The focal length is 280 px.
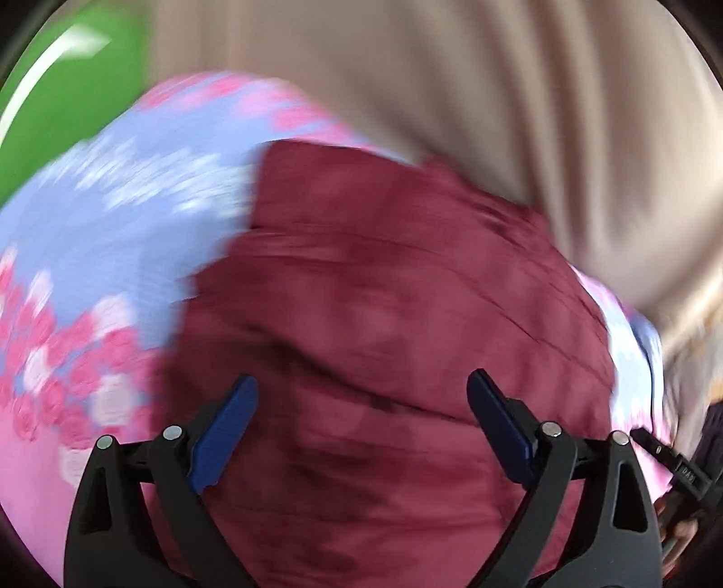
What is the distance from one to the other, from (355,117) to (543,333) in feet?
1.043

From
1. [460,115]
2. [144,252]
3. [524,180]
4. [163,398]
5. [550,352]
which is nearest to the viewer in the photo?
[163,398]

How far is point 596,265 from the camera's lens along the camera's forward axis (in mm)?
379

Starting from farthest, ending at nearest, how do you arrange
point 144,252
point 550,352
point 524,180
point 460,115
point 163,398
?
point 524,180 → point 460,115 → point 550,352 → point 144,252 → point 163,398

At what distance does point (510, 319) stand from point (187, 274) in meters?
0.272

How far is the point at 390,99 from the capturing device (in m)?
0.258

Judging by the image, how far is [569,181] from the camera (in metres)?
0.268

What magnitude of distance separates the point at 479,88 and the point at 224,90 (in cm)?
28.8

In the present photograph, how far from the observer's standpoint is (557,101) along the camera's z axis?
19.0cm

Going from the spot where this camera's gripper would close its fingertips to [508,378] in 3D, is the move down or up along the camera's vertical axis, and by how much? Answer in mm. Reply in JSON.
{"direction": "down", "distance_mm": 30}

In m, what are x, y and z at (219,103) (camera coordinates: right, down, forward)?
(-0.156, -0.214, 0.221)

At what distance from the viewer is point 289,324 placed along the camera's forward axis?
159 millimetres

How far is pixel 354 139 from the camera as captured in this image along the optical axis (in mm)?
309

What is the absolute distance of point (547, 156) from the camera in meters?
0.257

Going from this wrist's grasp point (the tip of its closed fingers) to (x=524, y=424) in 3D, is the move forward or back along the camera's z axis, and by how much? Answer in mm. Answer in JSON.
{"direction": "back", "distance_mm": 63}

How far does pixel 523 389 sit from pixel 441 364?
8.6cm

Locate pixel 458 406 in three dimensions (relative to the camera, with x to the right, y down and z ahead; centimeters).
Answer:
(6.7, 7.5, 17.0)

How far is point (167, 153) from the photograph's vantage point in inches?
7.95

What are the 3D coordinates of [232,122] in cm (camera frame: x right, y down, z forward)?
(-13.5, -18.5, 22.9)

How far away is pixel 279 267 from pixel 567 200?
1.281 ft

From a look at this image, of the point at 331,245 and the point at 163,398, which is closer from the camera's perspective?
the point at 163,398

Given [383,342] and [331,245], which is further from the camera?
[331,245]

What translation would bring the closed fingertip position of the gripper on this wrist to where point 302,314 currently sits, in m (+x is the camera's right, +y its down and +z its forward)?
(-0.035, -0.024, 0.033)

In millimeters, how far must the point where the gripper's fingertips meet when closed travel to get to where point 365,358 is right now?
33

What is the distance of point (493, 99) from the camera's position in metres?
0.223

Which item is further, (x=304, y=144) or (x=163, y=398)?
(x=304, y=144)

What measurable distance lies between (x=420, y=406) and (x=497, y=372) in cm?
7.3
